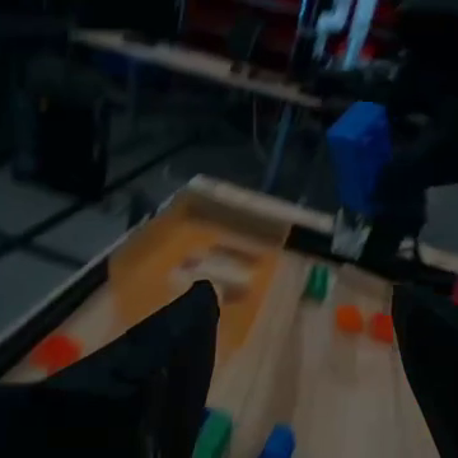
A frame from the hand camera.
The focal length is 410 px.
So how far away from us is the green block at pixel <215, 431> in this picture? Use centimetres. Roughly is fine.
roughly 35 cm
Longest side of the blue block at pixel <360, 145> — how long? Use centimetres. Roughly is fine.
roughly 7 cm
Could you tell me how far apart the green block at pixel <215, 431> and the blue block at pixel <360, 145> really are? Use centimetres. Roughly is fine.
roughly 27 cm
